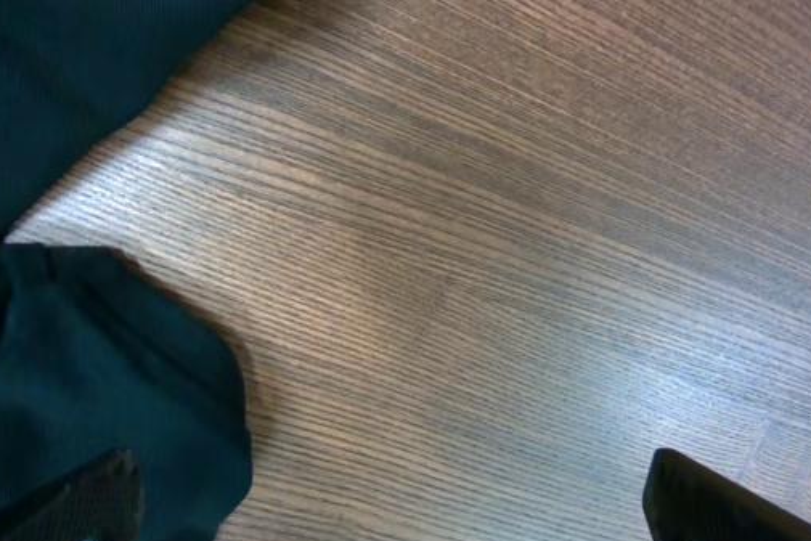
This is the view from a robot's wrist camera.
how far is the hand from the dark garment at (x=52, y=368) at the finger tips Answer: The dark garment is located 4.0 inches from the end effector's fingertips.
